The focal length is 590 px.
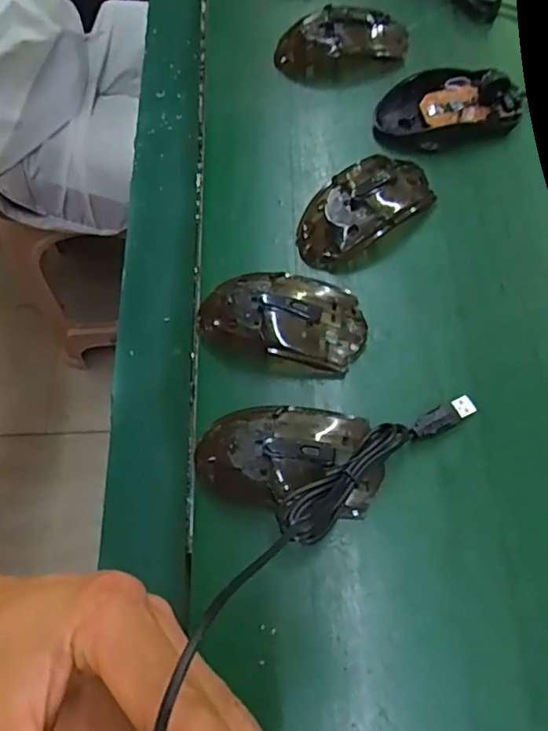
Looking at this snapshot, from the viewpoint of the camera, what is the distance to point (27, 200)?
2.623 ft

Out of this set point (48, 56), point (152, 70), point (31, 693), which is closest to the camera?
point (31, 693)

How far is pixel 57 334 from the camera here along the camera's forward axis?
4.248 feet

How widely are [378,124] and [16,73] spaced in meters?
0.50

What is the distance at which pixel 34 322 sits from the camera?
1.32m

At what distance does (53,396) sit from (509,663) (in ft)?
3.72

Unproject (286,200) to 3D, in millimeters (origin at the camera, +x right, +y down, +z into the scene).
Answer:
(9, -124, 442)

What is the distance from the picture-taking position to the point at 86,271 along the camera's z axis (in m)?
1.47

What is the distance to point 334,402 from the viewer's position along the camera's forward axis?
0.38m

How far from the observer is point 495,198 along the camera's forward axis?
440 mm

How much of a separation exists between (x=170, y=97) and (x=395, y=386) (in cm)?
30.9

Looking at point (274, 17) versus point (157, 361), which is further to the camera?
point (274, 17)

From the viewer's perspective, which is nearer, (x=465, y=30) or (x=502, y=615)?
(x=502, y=615)

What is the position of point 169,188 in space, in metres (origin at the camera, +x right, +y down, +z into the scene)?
(-0.081, -0.136, 0.452)

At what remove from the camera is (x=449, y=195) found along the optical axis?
0.44 metres

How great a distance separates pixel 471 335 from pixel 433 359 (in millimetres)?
33

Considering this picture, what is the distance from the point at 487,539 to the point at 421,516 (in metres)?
0.04

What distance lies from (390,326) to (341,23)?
0.27 metres

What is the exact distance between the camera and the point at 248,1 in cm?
54.3

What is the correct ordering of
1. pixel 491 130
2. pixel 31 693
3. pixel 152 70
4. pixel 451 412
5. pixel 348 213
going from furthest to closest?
pixel 152 70 → pixel 491 130 → pixel 348 213 → pixel 451 412 → pixel 31 693

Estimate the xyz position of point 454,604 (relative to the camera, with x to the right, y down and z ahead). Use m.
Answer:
(0.098, 0.130, 0.320)

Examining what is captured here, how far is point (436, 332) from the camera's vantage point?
0.40 metres

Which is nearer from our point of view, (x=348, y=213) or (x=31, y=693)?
(x=31, y=693)
